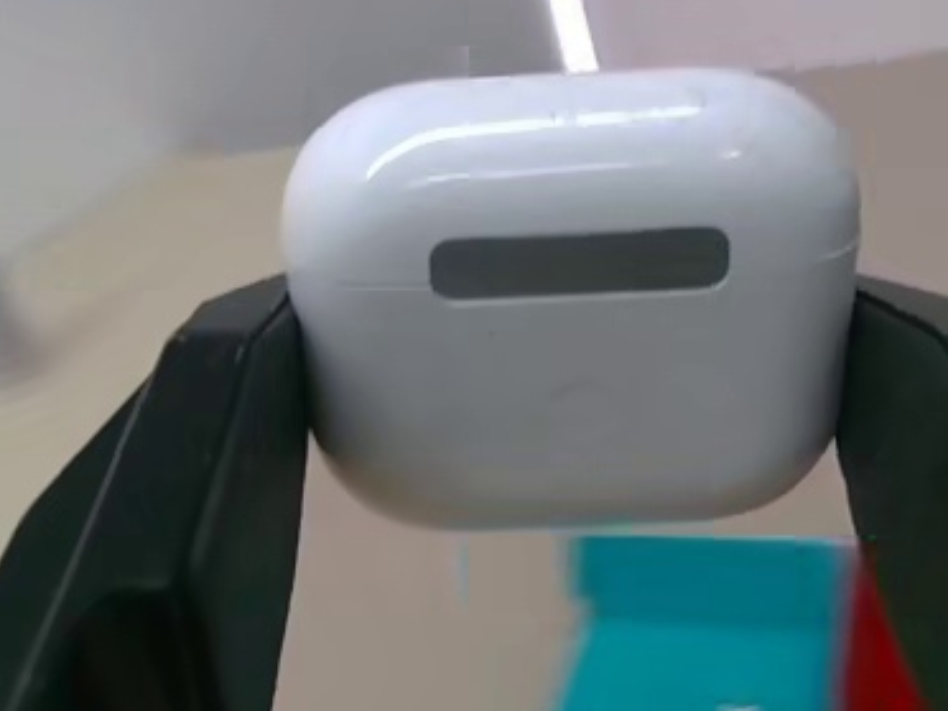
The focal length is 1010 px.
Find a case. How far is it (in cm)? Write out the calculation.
Position in the image: (574, 294)
Opposite edges: (297, 309), (852, 288)
Size in pixels = √((852 − 297)² + (309 − 288)²) = 555 px
Actual size ≈ 4.8 cm
Depth = focal length × actual size / size in pixels = 1010 × 4.8 / 555 = 8.7 cm
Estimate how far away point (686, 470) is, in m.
0.090
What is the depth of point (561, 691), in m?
0.253
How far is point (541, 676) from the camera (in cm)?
26.0
